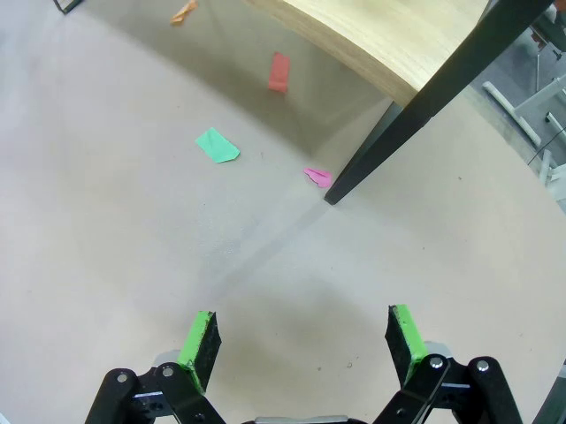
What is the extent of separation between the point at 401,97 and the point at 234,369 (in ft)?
0.75

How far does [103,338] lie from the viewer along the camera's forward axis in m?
0.23

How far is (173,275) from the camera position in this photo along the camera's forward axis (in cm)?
24.8

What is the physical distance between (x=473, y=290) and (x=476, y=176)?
0.12m

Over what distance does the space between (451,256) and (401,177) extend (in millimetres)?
90

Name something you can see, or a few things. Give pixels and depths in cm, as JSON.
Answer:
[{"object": "red scrap", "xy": [279, 71], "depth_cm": 28.7}, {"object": "pink scrap", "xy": [317, 177], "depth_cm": 27.1}, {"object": "green scrap", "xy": [217, 146], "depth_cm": 26.7}]

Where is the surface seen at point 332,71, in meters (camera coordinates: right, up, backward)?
(0.051, 0.146, -0.292)

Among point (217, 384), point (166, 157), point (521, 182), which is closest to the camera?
point (217, 384)

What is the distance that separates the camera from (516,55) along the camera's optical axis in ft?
4.84

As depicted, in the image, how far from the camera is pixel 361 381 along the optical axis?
0.25 m

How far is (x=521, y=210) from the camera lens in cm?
29.4

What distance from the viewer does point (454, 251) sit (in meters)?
0.28

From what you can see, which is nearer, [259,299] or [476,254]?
[259,299]

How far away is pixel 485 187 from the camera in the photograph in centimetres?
29.1

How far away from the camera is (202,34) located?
288 millimetres

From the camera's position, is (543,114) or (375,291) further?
(543,114)

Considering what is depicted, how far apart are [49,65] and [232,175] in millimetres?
262

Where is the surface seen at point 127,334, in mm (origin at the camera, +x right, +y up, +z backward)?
(-130, -97, -236)
